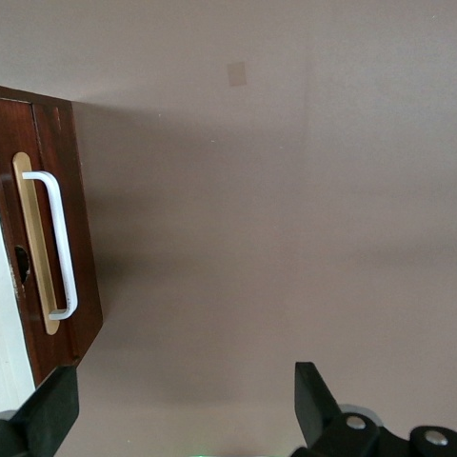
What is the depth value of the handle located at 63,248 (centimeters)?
40.3 centimetres
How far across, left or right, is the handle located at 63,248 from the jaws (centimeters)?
Left 14.8 centimetres
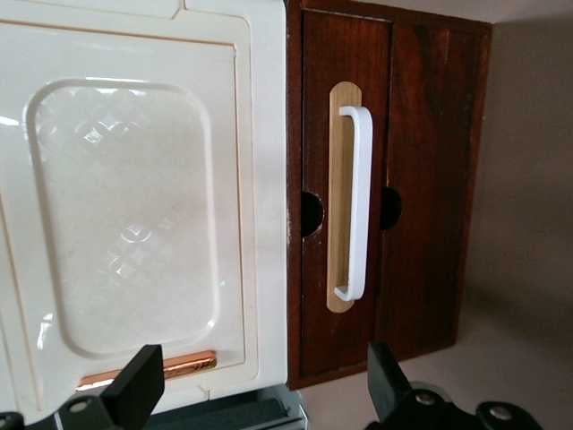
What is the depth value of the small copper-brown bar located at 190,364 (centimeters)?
29.2 centimetres
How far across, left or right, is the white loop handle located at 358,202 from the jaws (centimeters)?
Right 6.8 centimetres
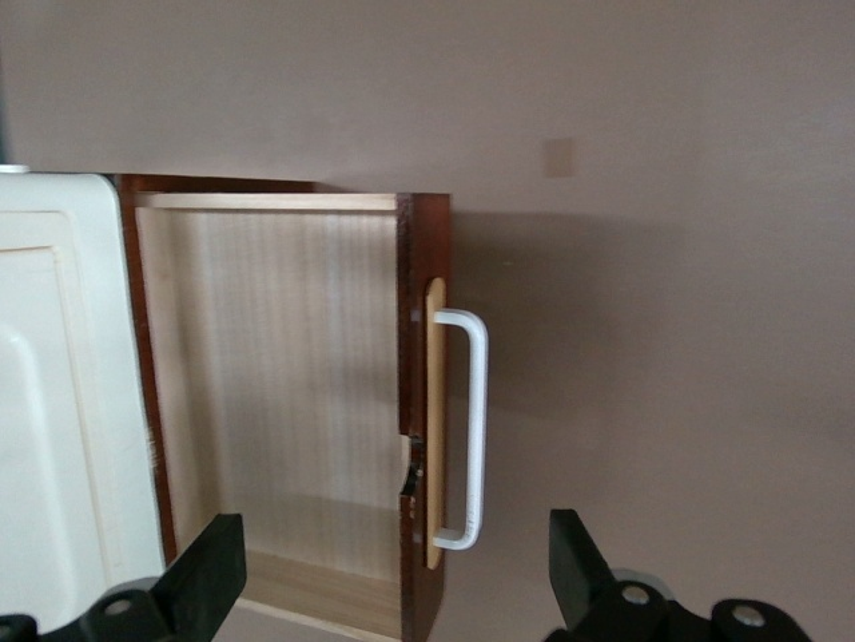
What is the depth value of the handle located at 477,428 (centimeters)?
34.8 centimetres
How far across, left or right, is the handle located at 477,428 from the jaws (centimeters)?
Right 4.4 centimetres
